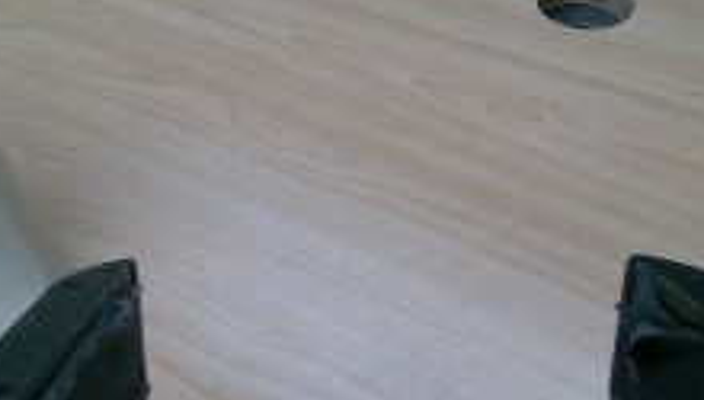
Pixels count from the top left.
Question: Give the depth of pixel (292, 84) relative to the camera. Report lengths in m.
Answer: Looks like 0.355 m.

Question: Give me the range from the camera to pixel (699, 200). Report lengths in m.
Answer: I'd estimate 0.289 m.

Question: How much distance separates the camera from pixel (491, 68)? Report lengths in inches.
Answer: 13.9 in or so.

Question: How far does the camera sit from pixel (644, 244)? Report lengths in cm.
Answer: Depth: 27.5 cm.

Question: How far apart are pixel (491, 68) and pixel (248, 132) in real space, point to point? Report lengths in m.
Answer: Somewhere around 0.124 m.

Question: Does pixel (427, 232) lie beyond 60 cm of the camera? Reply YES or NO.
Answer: NO.

